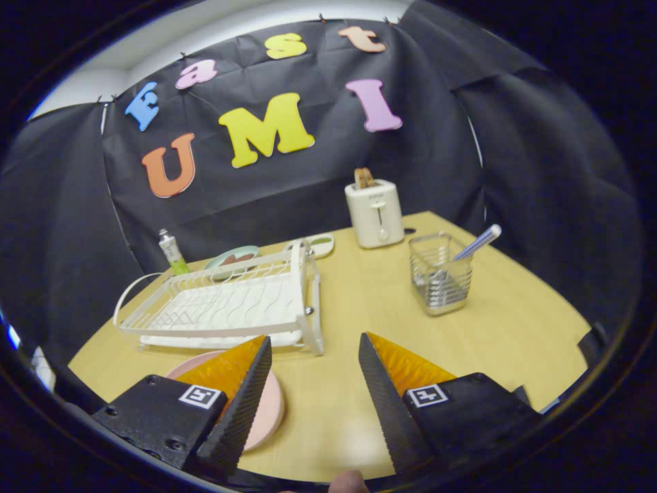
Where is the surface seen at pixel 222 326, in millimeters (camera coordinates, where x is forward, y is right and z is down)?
(348, -195, 170)

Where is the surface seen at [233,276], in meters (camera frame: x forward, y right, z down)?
(0.564, -0.263, 0.093)

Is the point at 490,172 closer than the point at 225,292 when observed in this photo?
No

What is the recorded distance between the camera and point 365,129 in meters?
0.736

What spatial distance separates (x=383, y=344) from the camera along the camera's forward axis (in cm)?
12.2

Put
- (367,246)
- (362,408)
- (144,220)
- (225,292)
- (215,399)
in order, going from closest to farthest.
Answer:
(215,399) < (362,408) < (225,292) < (367,246) < (144,220)

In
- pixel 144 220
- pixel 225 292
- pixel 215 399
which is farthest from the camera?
pixel 144 220

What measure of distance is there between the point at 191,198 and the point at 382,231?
779mm

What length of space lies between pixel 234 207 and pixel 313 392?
0.809m

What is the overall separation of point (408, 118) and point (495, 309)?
2.793 feet

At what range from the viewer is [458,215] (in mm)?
862

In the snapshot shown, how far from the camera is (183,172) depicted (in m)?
0.740

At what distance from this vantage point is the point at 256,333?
0.244 meters

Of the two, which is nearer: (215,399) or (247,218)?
(215,399)

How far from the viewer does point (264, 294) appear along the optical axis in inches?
17.44

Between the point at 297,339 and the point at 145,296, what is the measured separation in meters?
0.663

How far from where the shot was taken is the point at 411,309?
1.045 ft

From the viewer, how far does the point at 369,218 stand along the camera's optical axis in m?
0.527

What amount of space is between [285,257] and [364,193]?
25.3 cm

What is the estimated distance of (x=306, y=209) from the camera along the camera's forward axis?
84.5 centimetres

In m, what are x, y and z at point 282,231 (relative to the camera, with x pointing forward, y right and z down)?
(0.869, -0.181, -0.071)

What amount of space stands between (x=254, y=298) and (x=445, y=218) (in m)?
0.847

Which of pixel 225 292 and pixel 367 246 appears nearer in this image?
pixel 225 292
